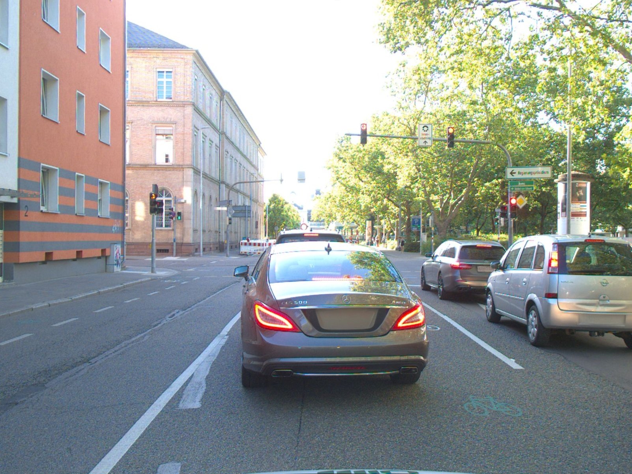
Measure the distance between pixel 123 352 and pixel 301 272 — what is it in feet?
11.2

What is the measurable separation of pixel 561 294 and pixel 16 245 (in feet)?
49.3

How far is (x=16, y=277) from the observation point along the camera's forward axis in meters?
18.2

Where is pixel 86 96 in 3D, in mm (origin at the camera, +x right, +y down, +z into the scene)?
(-8197, -4787, 23026)

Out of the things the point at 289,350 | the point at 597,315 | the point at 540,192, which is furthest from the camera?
the point at 540,192

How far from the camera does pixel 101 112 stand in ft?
84.1

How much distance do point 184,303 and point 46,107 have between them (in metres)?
9.59

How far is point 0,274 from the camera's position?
1799 centimetres

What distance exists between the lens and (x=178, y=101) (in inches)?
1747

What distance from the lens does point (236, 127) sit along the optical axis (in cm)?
6604

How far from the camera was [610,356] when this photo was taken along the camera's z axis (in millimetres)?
8427

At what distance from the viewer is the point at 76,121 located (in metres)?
22.1

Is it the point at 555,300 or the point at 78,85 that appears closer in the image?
the point at 555,300

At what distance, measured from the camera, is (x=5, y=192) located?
16.3 metres

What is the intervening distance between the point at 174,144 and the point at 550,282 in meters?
38.5

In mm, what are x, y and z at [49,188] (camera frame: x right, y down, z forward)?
(-8511, -1480, 20674)

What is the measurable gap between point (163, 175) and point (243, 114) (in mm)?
23633

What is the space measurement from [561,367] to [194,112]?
40.5 m

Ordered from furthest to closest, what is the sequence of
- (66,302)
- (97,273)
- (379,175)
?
(379,175) > (97,273) > (66,302)

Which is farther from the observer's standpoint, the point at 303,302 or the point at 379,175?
the point at 379,175

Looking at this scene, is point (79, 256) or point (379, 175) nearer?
point (79, 256)

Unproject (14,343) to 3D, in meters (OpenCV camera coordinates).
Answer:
(-4.38, 1.47, 9.43)

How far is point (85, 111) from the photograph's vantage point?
23.0 m
